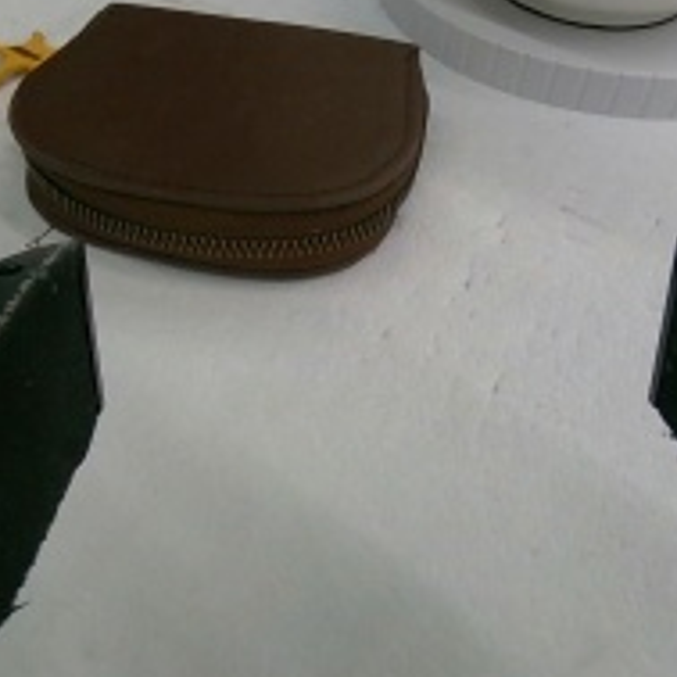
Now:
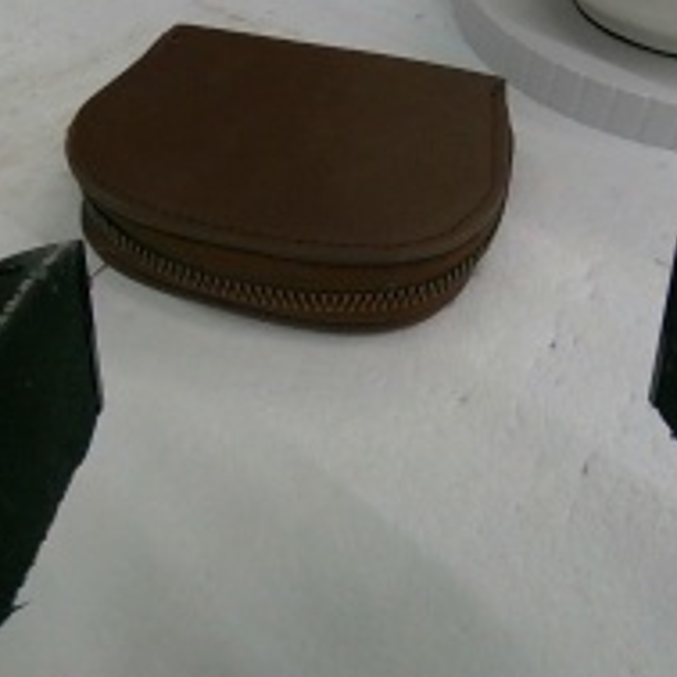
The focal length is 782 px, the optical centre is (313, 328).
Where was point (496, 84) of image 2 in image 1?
[411, 50]
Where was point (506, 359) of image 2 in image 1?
[425, 298]
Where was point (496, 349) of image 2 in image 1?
[415, 289]
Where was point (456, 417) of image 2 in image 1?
[379, 348]
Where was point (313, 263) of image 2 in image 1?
[242, 212]
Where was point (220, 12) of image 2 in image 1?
out of view
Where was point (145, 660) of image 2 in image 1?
[98, 567]
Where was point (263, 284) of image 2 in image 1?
[197, 235]
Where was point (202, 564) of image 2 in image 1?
[148, 483]
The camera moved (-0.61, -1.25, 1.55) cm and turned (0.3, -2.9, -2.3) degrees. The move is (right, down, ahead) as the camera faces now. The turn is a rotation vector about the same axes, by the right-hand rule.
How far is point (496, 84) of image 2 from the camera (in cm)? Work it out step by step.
In image 1: (411, 50)
Lens distortion: small
With the camera's turn undone = (411, 50) rotated by (-0.3, 2.9, 2.3) degrees = (462, 57)
Disparity in x = 462 - 496 = -34 px
Pixels from centre = 462 - 313 = 149 px
Depth = (focal length · move right - pixels from centre · move ahead) / disparity = (782 · (-0.61) - 149 · 1.55) / (-34) = (-477.02 - 230.95) / (-34) = -707.97 / (-34) = 20.8 cm
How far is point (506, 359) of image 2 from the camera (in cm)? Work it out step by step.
In image 1: (425, 298)
Lens distortion: small
With the camera's turn undone = (425, 298) rotated by (-0.3, 2.9, 2.3) degrees = (467, 307)
Disparity in y = 307 - 359 = -52 px
Pixels from centre = 307 - 328 = -21 px
Depth = (focal length · move down - pixels from centre · move ahead) / disparity = (782 · (-1.25) - (-21) · 1.55) / (-52) = (-977.5 - (-32.55)) / (-52) = -944.95 / (-52) = 18.2 cm
